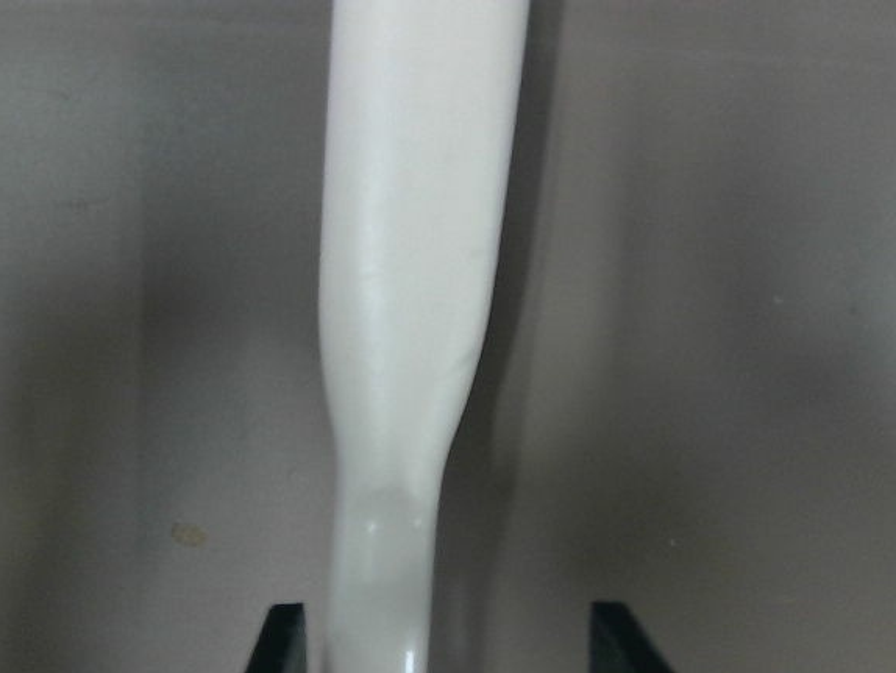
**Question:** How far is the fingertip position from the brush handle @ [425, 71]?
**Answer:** 118 mm

